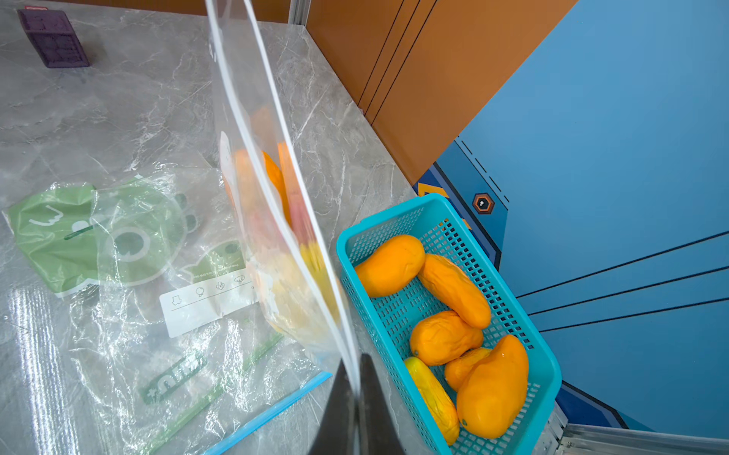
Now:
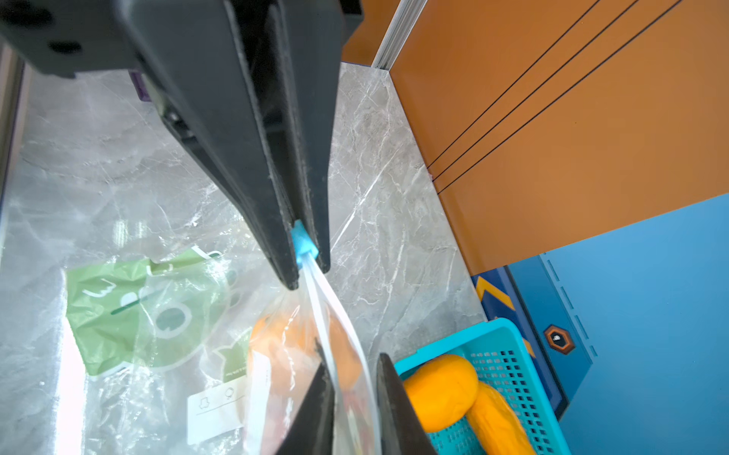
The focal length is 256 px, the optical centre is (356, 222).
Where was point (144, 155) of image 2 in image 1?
[65, 115]
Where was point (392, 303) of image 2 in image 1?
[343, 212]
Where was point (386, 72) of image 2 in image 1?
[302, 26]
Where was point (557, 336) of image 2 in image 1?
[481, 201]
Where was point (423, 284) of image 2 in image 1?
[369, 194]
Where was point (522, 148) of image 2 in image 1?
[422, 53]
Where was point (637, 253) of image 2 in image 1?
[514, 103]
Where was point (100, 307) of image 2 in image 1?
[51, 234]
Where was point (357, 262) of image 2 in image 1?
[304, 184]
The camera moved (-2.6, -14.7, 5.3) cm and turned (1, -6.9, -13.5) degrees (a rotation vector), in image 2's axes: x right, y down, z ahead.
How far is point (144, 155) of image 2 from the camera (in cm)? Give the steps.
Match in image 1: (65, 115)
Lens distortion: small, but non-square pixels can throw off triangulation
Depth: about 40.1 cm
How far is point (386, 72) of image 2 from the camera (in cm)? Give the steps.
Match in image 1: (302, 26)
Lens distortion: small, but non-square pixels can throw off triangulation
Depth: about 73.1 cm
